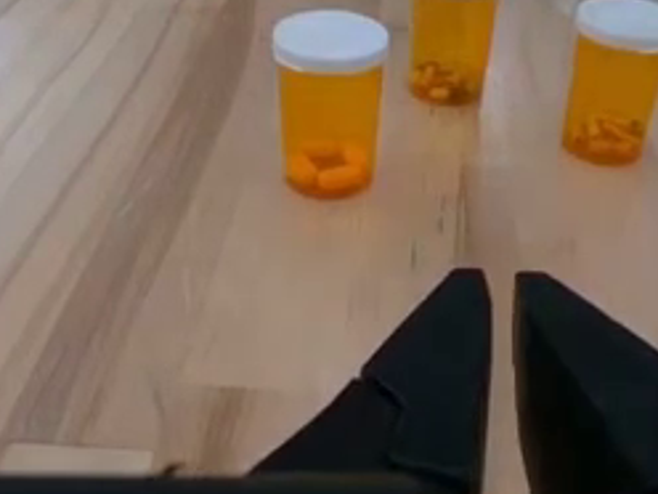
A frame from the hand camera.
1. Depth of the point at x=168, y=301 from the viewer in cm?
Around 31.9cm.
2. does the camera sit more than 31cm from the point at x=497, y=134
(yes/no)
Yes.
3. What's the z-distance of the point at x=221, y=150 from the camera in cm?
Around 39.9cm.
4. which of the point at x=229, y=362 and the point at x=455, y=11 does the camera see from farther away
The point at x=455, y=11.
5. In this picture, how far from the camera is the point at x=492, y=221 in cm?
Around 35.8cm.
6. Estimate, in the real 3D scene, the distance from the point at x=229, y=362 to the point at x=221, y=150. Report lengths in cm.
Around 13.4cm.
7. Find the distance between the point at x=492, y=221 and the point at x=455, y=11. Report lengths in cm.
Around 11.0cm.
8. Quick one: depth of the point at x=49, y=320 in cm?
Around 31.2cm.
